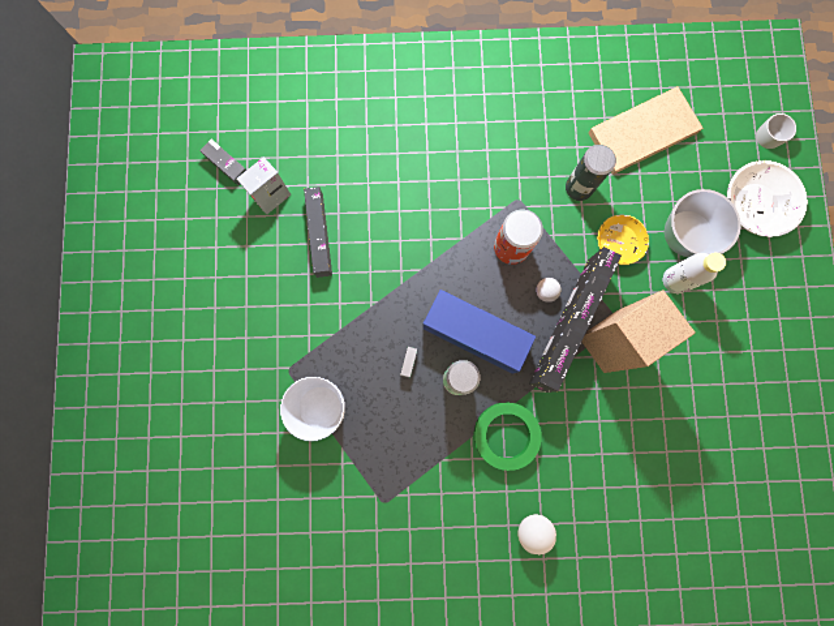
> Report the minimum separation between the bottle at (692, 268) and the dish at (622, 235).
approx. 53 mm
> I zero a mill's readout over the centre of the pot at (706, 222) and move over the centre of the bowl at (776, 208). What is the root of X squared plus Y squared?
approx. 137 mm
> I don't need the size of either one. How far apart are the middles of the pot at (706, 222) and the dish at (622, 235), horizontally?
approx. 132 mm
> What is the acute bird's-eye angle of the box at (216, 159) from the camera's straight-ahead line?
approx. 48 deg
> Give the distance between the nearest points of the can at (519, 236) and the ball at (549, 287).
approx. 49 mm
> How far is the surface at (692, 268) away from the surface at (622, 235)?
approx. 153 mm
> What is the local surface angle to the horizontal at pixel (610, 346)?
approx. 90 deg
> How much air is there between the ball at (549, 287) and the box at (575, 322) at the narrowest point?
approx. 21 mm
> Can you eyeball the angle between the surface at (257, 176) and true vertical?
approx. 89 deg
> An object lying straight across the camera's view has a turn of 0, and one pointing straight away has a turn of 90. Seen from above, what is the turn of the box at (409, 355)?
approx. 75 deg
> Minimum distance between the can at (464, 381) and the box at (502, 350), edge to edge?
approx. 27 mm
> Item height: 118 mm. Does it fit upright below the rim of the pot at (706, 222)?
no
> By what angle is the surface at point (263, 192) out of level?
approx. 89 deg
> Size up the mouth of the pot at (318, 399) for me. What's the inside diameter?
approx. 100 mm
